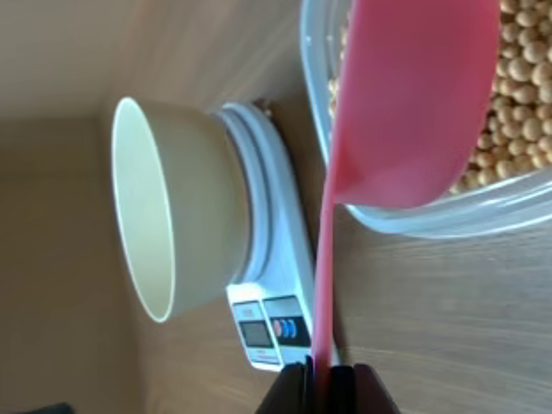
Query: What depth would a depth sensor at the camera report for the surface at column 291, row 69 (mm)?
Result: 408
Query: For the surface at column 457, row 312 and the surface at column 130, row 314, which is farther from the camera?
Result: surface at column 130, row 314
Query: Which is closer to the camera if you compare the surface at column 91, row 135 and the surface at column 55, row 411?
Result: surface at column 55, row 411
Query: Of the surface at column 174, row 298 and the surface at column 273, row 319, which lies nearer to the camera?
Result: surface at column 174, row 298
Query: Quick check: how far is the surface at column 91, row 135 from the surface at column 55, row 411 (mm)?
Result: 766
